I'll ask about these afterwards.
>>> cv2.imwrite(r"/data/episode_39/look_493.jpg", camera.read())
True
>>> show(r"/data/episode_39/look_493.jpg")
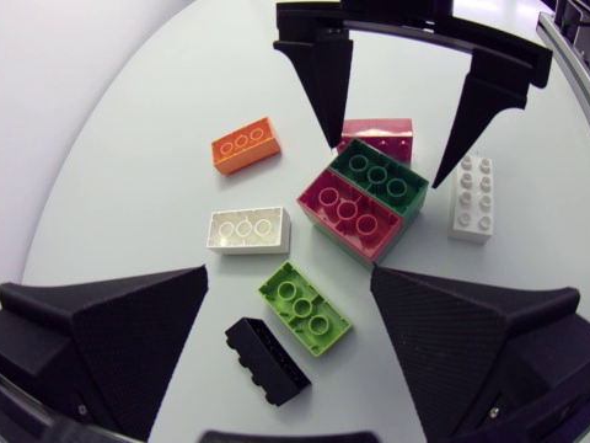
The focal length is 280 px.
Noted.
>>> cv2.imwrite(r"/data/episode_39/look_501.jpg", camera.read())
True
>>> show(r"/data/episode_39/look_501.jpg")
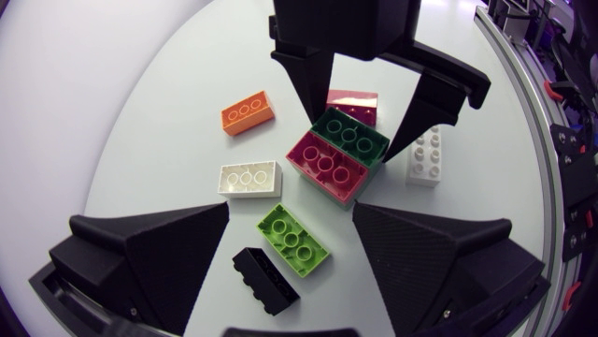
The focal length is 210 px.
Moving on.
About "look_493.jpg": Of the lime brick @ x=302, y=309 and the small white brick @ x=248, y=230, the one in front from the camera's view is the lime brick.
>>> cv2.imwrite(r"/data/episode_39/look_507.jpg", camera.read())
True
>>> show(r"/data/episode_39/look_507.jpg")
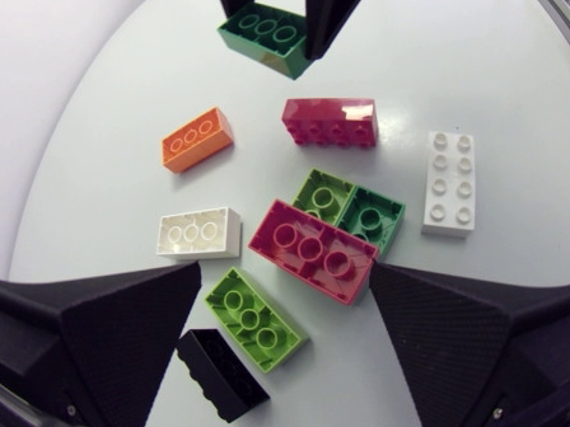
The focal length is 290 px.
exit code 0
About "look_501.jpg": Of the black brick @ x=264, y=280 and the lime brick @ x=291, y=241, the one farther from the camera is the lime brick.
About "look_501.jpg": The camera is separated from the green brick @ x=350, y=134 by 7 inches.
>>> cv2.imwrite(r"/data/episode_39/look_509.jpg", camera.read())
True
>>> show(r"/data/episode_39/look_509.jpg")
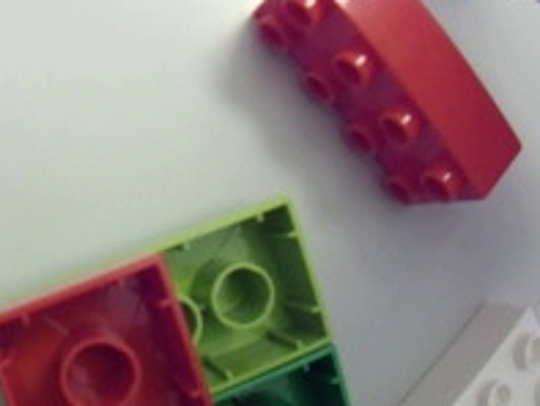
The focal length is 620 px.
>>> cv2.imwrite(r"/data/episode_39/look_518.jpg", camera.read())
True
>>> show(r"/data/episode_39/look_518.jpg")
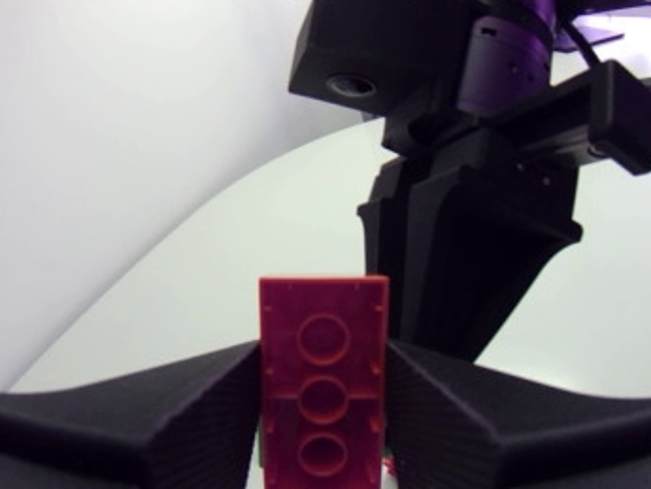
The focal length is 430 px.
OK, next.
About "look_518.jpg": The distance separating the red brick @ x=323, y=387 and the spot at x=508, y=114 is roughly 4 inches.
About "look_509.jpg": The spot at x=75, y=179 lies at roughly 5 inches from the camera.
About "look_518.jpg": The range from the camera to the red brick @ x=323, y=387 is 4 inches.
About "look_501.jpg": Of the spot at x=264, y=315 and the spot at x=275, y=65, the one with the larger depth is the spot at x=275, y=65.
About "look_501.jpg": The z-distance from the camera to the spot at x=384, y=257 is 3 inches.
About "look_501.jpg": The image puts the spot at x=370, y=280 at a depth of 6 inches.
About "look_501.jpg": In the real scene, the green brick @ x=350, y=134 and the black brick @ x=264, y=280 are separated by 6 inches, point to point.
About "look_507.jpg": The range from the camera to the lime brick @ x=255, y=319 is 7 inches.
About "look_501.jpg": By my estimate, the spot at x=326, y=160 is 7 inches from the camera.
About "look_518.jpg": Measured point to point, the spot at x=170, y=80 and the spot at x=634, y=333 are 33 inches apart.
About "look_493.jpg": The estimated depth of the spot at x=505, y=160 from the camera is 7 inches.
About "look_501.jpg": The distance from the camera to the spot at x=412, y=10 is 3 inches.
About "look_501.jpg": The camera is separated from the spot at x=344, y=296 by 6 inches.
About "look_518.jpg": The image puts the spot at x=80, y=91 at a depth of 24 inches.
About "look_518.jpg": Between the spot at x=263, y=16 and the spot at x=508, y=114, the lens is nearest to the spot at x=508, y=114.
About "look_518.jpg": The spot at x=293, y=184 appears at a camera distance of 31 inches.
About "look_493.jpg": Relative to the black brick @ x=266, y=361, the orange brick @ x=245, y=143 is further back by 3 inches.
